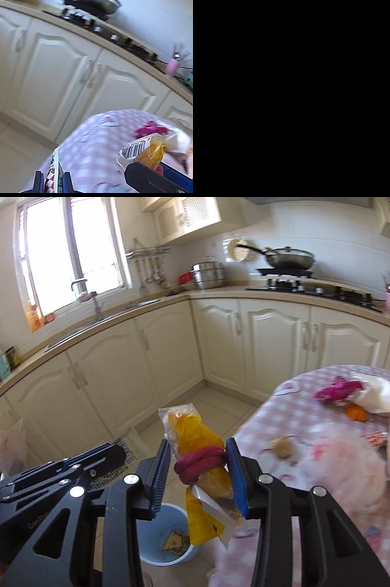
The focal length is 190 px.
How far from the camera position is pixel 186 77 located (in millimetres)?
1286

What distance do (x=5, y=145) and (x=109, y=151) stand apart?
3.155ft

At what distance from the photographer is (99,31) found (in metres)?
1.008

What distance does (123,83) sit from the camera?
973 mm

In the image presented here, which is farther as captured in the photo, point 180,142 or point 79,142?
point 180,142

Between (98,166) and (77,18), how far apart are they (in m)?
1.082

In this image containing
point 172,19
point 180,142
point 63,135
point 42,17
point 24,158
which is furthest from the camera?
point 172,19

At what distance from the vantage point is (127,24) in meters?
1.387

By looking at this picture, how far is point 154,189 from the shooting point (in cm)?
11.5

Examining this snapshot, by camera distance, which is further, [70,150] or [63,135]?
[63,135]

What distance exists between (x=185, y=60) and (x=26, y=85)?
3.888ft

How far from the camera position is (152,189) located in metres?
0.116

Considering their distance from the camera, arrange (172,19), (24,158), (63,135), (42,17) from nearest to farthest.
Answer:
(42,17), (24,158), (63,135), (172,19)

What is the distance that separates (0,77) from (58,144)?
55.9 centimetres

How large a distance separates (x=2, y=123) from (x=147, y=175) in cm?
125.7

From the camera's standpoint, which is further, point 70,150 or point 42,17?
point 42,17

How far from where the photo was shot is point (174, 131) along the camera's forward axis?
1.229 ft

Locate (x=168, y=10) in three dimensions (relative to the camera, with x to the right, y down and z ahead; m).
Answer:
(0.584, -0.671, 1.302)

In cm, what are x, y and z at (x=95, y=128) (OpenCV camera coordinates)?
(-0.2, 5.8, 34.9)

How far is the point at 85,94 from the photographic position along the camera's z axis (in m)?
1.027

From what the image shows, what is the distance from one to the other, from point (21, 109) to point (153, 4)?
48.59 inches

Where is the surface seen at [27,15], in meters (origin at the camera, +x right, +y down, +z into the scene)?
(-0.341, -0.453, 0.920)

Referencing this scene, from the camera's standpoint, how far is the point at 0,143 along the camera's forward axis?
1020 millimetres
